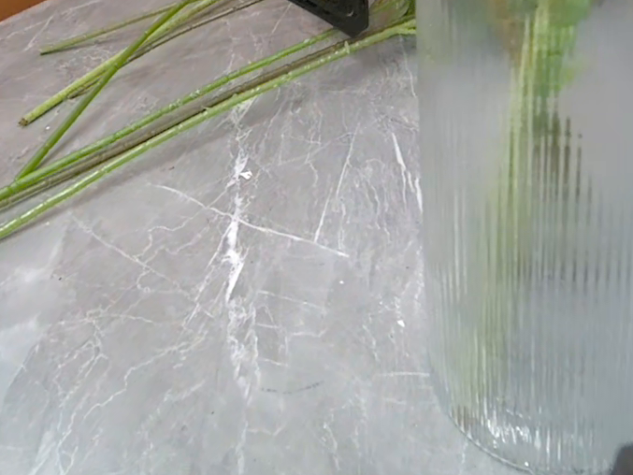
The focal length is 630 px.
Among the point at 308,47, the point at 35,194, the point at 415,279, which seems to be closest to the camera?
the point at 415,279

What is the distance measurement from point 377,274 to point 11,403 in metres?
0.181

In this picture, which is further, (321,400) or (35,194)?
(35,194)

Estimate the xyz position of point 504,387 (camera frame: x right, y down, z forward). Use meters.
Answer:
(0.060, 0.043, 0.218)

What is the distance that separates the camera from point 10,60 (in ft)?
1.791

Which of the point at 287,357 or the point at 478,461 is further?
the point at 287,357

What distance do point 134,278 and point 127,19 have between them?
308 mm

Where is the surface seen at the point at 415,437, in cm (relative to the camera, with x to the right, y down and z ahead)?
(3.7, 6.9, 26.1)

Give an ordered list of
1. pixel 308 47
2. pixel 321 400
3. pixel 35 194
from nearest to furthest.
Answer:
1. pixel 321 400
2. pixel 35 194
3. pixel 308 47

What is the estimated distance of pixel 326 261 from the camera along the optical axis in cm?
32.5

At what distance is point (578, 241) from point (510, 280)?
0.023 m

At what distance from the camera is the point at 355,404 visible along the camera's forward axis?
27.4cm

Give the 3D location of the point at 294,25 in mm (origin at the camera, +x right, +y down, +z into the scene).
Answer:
(-19, -161, 484)

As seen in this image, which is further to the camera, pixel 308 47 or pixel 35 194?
pixel 308 47

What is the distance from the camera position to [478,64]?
0.148 metres

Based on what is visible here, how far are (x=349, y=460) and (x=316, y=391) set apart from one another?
3.1 cm

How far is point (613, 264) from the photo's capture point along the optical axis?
0.576 feet

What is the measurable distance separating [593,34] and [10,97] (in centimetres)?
48.7

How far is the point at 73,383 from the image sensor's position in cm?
30.8

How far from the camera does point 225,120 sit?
1.378 ft

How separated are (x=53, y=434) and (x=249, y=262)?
11.4 centimetres

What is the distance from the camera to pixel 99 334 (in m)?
0.323

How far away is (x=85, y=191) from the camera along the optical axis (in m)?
0.400
